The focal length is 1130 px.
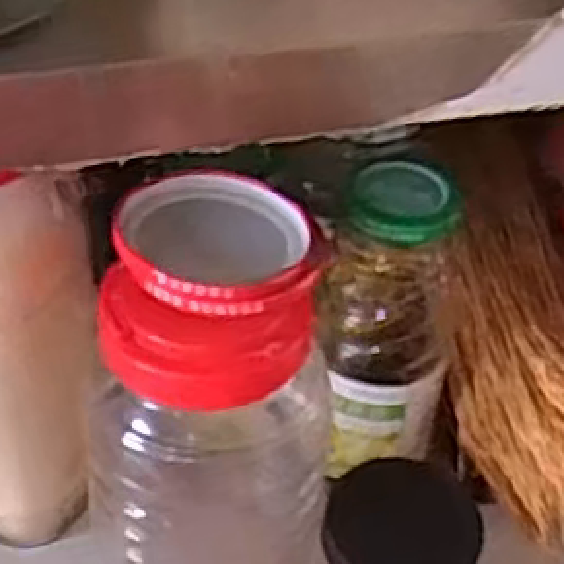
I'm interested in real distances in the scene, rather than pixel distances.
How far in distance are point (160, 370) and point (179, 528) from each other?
126 millimetres

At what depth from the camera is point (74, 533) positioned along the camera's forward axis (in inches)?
20.43

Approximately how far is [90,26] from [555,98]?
0.157 meters

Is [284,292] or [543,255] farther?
[543,255]

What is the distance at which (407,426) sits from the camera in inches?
19.67

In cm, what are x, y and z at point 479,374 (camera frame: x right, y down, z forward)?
(8.6, 4.0, 49.9)

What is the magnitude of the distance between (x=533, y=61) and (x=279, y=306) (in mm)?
116

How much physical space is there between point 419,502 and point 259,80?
0.771ft

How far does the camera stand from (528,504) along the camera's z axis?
1.558 ft

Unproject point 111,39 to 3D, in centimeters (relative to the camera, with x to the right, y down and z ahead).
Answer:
(-5.9, -8.4, 39.3)

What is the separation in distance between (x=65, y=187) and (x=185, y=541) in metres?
0.171

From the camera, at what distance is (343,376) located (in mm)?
487

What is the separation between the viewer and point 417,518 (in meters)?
0.456

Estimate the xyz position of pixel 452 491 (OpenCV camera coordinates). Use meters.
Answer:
(0.069, 0.086, 0.466)

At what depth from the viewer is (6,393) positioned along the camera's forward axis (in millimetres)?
443

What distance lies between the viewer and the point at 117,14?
1.282 feet

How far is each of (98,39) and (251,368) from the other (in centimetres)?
12.6

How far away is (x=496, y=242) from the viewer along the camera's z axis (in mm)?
532

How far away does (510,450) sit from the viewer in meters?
0.482

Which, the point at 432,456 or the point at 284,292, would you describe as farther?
the point at 432,456
